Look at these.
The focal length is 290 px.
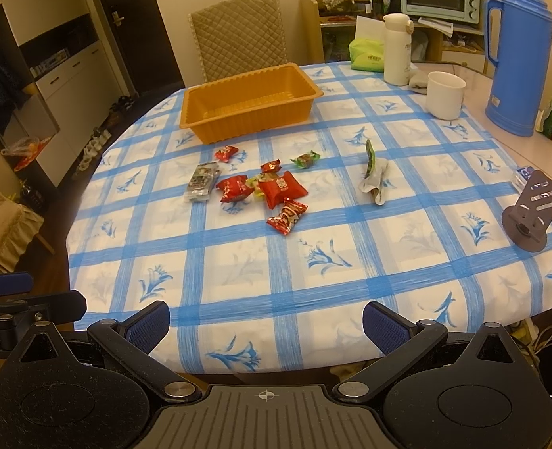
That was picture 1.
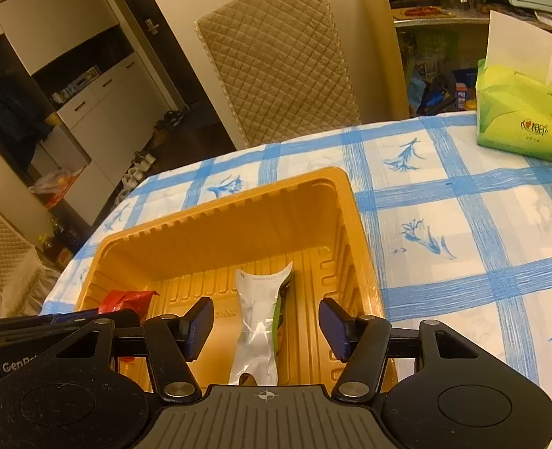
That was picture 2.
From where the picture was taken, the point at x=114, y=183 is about 213.2 cm away.
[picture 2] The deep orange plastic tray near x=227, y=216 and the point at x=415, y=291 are 17.4 cm apart.
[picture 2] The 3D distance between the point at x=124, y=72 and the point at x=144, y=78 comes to 27.9 cm.
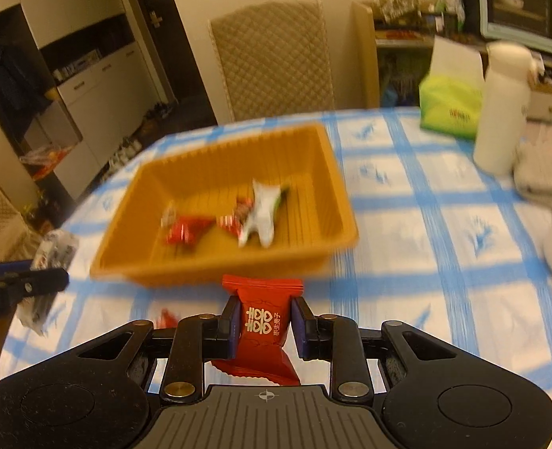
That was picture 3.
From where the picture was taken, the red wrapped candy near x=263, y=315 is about 13.3 cm away.
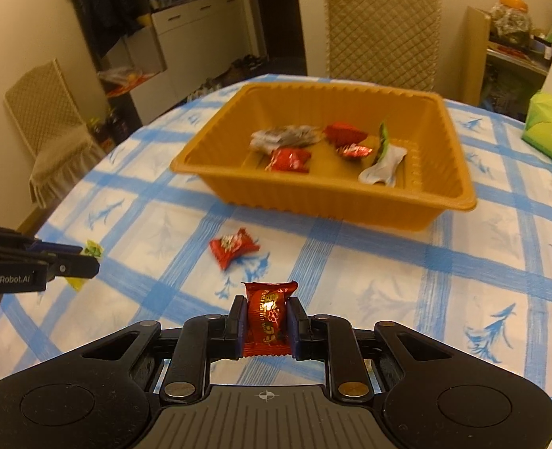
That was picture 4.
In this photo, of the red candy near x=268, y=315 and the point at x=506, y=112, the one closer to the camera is the red candy near x=268, y=315.
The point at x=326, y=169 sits 33.8 cm from the camera.
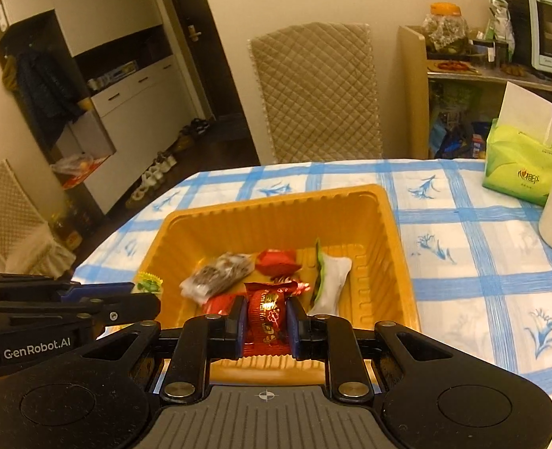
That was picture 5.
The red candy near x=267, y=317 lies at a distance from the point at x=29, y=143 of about 236.3 cm.
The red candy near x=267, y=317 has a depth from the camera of 12.9 cm.
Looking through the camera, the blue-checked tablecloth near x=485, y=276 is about 26.6 cm away.
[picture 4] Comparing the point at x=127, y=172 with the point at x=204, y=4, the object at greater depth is the point at x=204, y=4.
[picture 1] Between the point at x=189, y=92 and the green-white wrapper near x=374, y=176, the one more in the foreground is the green-white wrapper near x=374, y=176.
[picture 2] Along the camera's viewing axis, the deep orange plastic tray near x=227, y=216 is 26.5 cm out.
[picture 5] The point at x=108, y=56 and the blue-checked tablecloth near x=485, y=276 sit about 284.1 cm from each other.
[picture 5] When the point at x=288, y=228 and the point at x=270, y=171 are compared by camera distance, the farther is the point at x=270, y=171.
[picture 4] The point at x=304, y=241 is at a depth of 27.3 cm.
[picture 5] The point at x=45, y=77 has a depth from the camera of 143.1 cm.
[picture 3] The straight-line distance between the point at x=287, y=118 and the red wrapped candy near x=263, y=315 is 48.5 cm.
